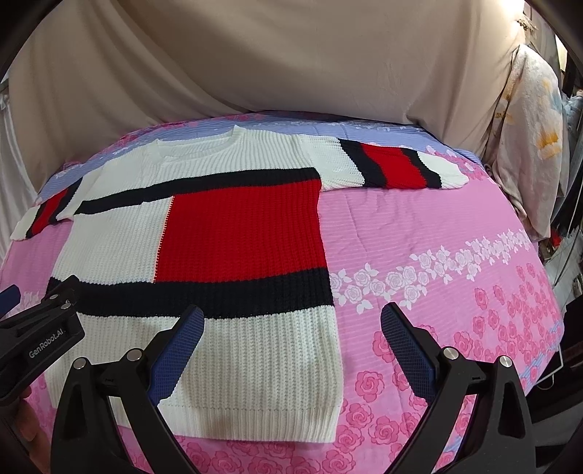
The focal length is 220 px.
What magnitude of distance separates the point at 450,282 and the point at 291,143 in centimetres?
39.3

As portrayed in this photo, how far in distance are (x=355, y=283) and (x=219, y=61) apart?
1.855ft

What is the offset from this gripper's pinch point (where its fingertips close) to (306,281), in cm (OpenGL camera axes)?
(1.6, -0.4, -13.1)

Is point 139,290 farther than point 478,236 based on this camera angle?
No

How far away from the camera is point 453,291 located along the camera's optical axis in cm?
27.0

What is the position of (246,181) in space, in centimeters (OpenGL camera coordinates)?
(-7.5, 10.9, -36.0)

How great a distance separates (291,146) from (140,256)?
348 millimetres

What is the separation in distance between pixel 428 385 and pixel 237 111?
70.8 centimetres

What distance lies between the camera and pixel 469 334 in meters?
0.229

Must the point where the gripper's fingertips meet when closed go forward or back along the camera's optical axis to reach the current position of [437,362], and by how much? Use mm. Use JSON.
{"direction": "back", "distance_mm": 65}

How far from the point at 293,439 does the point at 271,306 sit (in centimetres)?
14.6

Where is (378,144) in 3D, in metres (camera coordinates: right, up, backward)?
(0.213, 0.251, -0.487)

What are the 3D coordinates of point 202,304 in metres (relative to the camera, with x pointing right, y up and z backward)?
(-0.101, -0.065, -0.236)

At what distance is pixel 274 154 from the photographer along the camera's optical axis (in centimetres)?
41.4

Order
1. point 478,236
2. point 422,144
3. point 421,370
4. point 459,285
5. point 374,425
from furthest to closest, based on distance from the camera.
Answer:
point 422,144
point 478,236
point 459,285
point 374,425
point 421,370

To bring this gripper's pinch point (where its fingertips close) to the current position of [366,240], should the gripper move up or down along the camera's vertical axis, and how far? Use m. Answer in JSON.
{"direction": "up", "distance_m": 0.045}

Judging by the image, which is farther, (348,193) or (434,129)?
(434,129)

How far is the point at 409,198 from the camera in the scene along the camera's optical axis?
0.381 metres

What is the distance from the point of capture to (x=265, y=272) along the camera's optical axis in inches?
10.40

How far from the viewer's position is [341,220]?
1.100 ft

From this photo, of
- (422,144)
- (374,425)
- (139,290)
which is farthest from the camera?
(422,144)

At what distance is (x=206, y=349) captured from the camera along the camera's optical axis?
0.206 metres

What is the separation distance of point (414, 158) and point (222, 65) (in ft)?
1.703

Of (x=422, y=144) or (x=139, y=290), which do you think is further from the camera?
(x=422, y=144)

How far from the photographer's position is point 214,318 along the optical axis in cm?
22.8

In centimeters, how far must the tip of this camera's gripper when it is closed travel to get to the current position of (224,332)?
12.8

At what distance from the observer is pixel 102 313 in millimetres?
206
